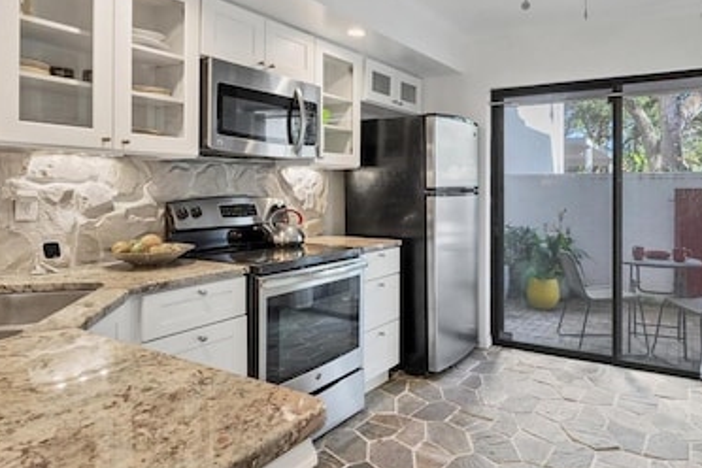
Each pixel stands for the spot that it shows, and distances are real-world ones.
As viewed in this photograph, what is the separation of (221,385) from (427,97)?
12.3 feet

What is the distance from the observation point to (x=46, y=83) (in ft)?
6.80

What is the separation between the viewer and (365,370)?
3207 millimetres

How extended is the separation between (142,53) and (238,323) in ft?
4.16

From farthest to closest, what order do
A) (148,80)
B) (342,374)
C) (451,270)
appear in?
(451,270) > (342,374) > (148,80)

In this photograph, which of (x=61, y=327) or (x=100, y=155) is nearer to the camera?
(x=61, y=327)

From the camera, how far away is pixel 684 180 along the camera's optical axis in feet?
11.0

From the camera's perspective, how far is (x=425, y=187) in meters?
3.43

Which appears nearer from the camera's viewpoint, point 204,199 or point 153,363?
point 153,363

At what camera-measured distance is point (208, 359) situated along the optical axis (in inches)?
89.8

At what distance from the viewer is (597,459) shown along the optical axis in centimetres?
241

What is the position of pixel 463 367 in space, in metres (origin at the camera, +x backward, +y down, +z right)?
(-3.73, 0.96, 0.84)

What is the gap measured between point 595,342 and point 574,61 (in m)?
2.15

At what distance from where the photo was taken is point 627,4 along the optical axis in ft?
10.3

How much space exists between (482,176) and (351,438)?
2.22 meters

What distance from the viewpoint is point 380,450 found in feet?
8.67

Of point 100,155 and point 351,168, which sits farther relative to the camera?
point 351,168

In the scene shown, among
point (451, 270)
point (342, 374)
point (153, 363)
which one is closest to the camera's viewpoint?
point (153, 363)

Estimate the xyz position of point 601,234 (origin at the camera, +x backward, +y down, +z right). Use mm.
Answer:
(-3682, 4, 1908)

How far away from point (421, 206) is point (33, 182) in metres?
2.14

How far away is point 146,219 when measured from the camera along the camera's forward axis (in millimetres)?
2734

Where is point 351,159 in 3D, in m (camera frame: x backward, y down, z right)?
(-3.53, -0.53, 0.03)

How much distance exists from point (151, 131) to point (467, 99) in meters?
2.59
